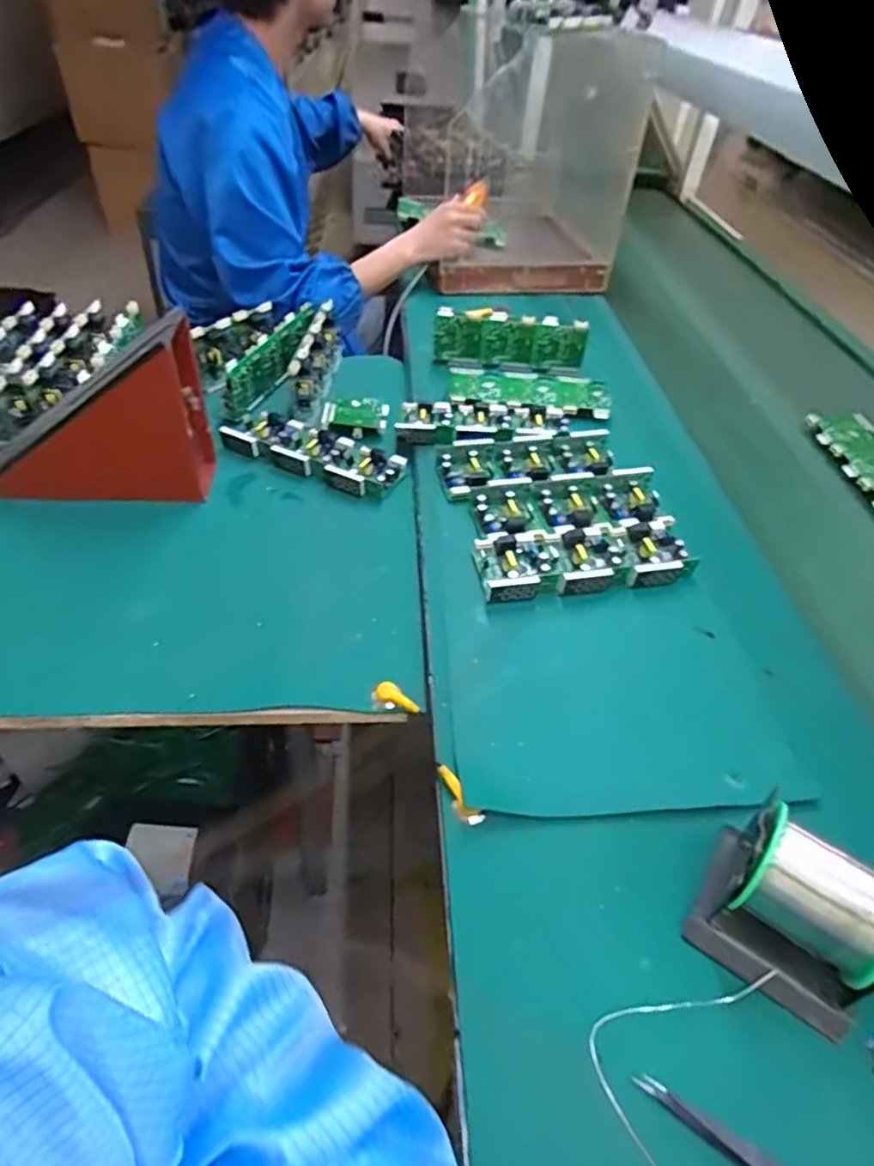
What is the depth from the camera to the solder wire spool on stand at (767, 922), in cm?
36.3
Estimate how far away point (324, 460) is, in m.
0.71
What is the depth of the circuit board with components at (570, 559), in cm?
61.0
